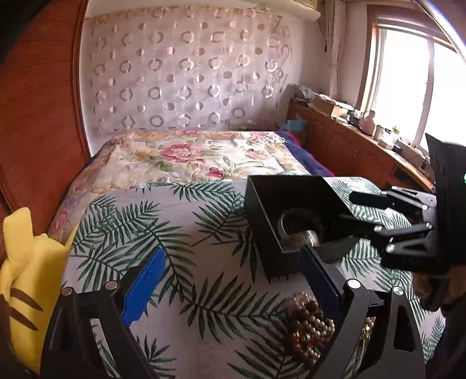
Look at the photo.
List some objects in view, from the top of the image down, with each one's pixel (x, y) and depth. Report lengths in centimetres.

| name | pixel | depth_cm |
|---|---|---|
| cardboard box | [326, 107] | 143.5 |
| pink bottle | [367, 125] | 120.2 |
| wooden cabinet | [345, 150] | 132.7 |
| floral bedspread | [127, 161] | 84.9 |
| black box | [267, 197] | 26.2 |
| silver bangle | [291, 242] | 16.7 |
| floral bedspread | [213, 311] | 15.4 |

